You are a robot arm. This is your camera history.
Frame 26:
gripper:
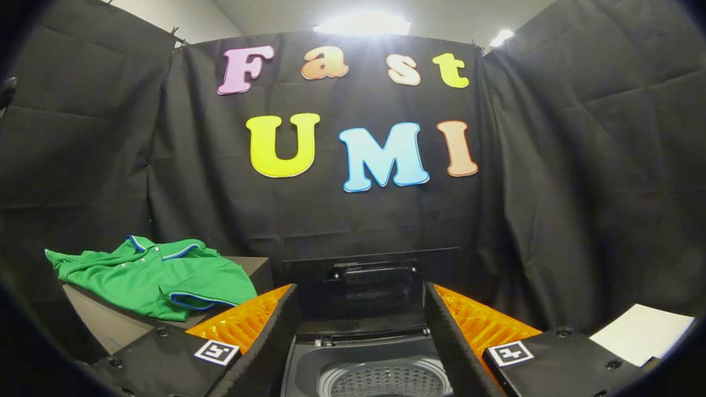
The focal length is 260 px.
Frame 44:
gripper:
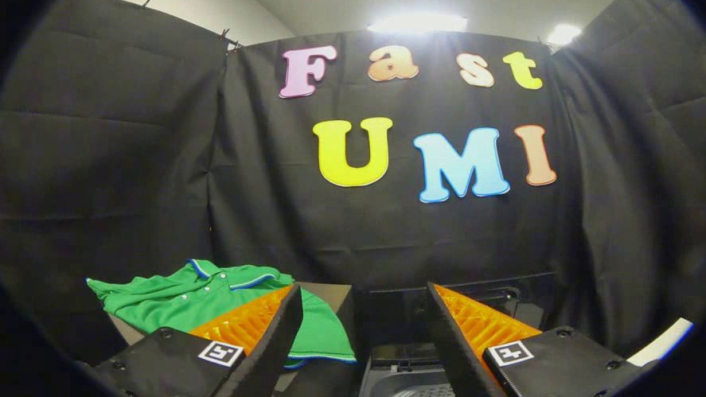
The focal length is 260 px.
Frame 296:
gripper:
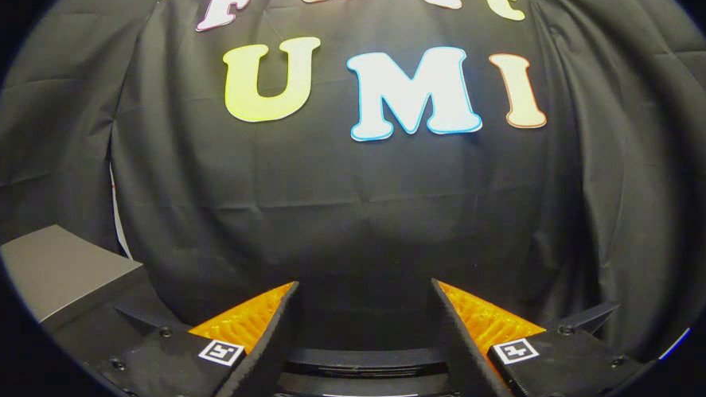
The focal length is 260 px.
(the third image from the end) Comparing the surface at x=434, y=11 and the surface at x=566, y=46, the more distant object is the surface at x=434, y=11.
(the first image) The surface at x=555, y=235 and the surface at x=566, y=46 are 0.928m apart.
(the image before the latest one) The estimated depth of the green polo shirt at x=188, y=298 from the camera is 0.306m.
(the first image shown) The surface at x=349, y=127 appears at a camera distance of 1.076m.
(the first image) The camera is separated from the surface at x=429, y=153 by 1.082m.
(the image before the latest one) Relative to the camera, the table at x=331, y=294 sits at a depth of 0.428m.
